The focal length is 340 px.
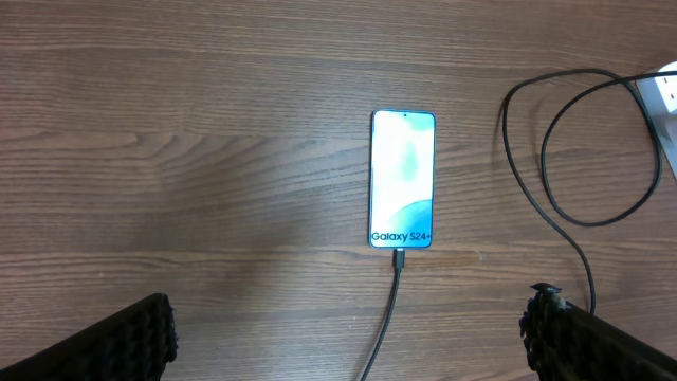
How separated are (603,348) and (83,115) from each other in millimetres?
432

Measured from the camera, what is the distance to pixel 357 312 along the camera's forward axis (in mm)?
397

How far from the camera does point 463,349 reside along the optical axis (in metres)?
0.421

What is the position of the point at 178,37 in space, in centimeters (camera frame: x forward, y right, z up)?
(36.0, -17.0, 16.2)

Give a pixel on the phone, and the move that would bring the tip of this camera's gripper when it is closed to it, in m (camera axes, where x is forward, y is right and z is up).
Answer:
(402,180), offset (0.300, 0.073, 0.046)

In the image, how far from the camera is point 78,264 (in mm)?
347

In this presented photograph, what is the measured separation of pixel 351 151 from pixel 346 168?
20mm

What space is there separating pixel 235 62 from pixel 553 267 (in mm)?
461

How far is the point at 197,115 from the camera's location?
364 millimetres

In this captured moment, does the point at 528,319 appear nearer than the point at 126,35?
Yes

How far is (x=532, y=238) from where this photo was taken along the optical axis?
43.5 cm

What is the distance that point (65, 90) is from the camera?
1.123ft

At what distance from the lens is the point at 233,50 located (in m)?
0.370

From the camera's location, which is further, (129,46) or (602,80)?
(602,80)

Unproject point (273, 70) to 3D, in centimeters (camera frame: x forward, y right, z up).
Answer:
(37.7, -7.3, 13.3)

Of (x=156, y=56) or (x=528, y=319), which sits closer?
(x=528, y=319)

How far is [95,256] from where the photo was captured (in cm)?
34.9

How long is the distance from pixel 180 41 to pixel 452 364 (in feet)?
1.588
